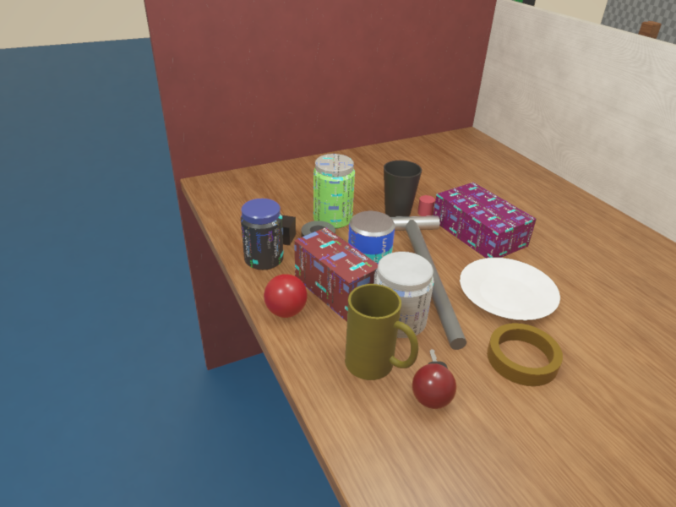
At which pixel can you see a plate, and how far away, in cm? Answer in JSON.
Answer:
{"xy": [509, 288], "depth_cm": 87.8}

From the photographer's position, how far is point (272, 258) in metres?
0.890

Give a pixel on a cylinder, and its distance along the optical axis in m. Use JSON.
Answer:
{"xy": [426, 205], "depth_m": 1.049}

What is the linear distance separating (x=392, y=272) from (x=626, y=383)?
358 mm

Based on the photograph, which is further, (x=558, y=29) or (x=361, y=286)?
(x=558, y=29)

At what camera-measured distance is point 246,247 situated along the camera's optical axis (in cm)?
88.2

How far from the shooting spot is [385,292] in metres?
0.700

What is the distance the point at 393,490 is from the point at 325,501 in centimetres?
71.0

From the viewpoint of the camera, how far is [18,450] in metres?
1.296

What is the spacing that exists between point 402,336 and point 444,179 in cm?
54.5

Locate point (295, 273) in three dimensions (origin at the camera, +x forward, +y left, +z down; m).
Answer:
(0.882, 0.072, 0.034)

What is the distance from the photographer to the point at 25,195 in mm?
2309

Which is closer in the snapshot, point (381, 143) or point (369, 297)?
point (369, 297)

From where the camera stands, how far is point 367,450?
0.624 metres

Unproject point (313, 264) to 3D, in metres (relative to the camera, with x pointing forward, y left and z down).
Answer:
(0.820, 0.038, 0.017)

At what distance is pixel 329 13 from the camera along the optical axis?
111.4 centimetres

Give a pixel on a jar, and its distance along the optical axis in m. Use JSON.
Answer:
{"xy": [334, 189], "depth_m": 0.961}

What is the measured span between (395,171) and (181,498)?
0.894 m

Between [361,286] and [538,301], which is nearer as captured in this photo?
[361,286]

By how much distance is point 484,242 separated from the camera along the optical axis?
3.094 feet
